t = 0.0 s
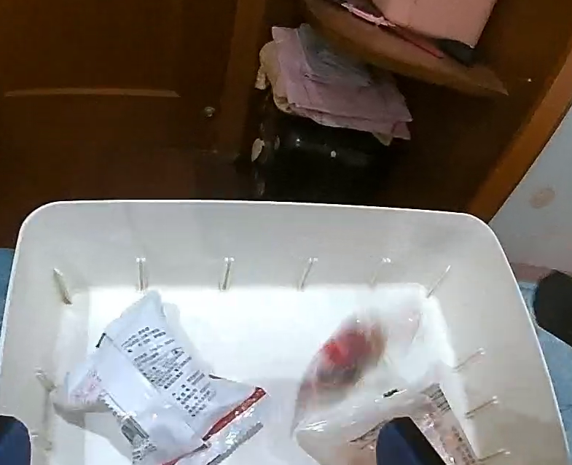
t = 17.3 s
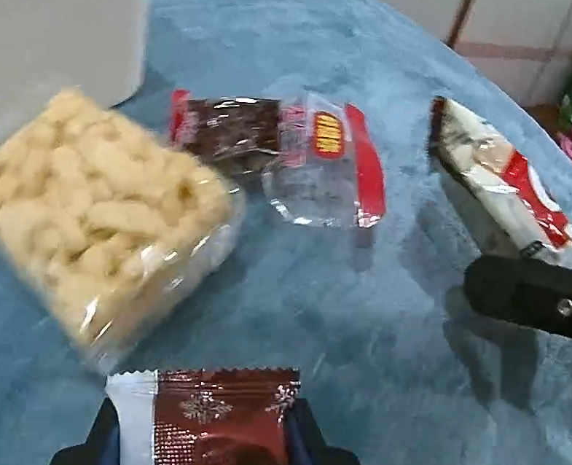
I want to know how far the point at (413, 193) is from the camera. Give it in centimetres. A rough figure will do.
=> 19 cm
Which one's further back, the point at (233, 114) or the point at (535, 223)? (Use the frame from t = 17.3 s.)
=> The point at (233, 114)
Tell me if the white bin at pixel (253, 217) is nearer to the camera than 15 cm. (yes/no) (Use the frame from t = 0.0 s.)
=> No
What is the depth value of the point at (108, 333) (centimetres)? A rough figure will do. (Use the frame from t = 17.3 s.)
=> 10 cm
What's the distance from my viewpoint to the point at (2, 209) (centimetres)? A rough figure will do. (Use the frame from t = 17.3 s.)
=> 11 cm
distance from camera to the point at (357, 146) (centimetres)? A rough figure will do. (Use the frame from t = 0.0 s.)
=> 94 cm
